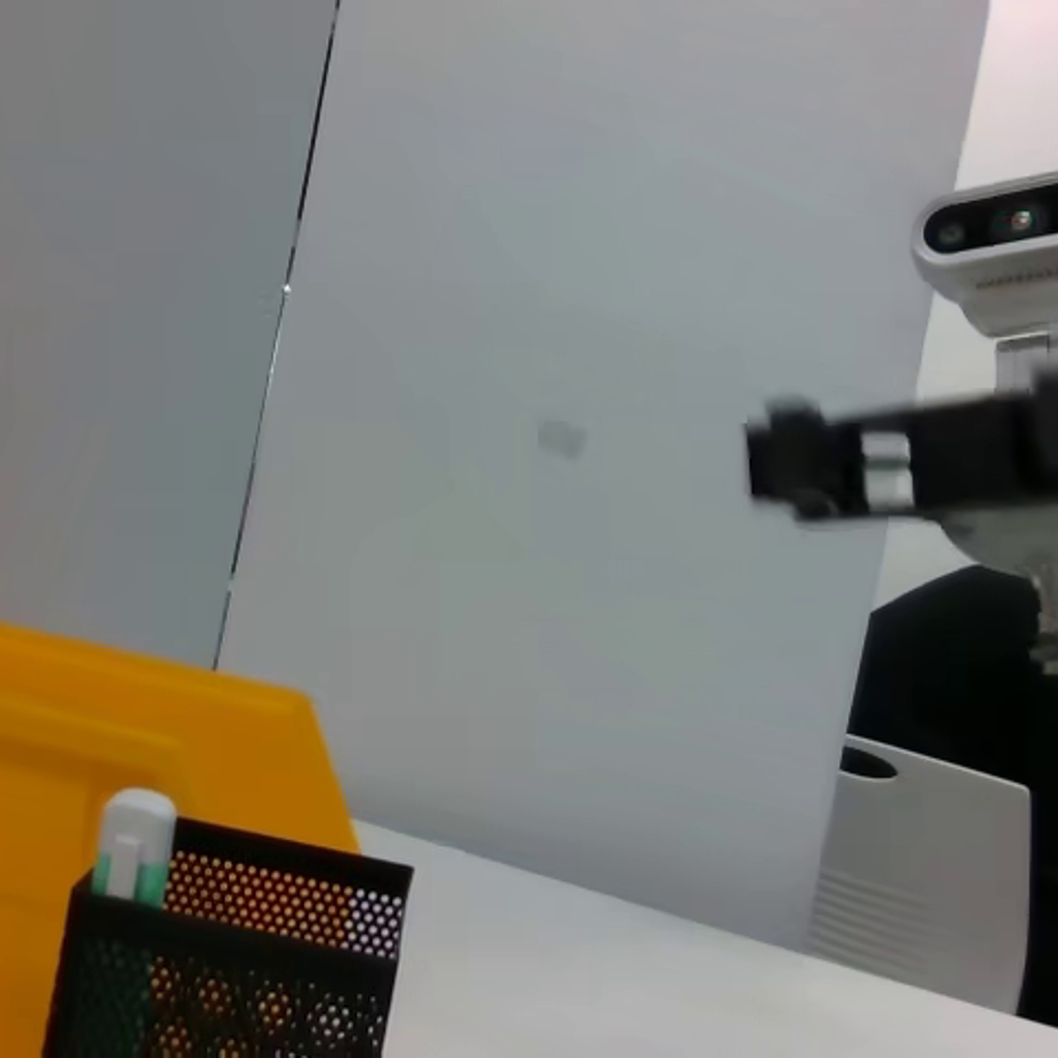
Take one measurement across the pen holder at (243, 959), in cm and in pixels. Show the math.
Physical size ≈ 6.9 cm
Opposite edges: (65, 929), (394, 983)
Apparent size = √((394 - 65)² + (983 - 929)²) = 333 px
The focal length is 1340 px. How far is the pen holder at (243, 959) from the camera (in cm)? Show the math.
Distance from the camera = focal length × physical size / apparent size = 1340 × 6.9 / 333 = 27.8 cm
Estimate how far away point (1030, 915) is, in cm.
147.5
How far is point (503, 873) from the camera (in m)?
0.770
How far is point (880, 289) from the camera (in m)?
0.816
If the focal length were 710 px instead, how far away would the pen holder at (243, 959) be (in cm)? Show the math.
Distance from the camera = focal length × physical size / apparent size = 710 × 6.9 / 333 = 14.7 cm
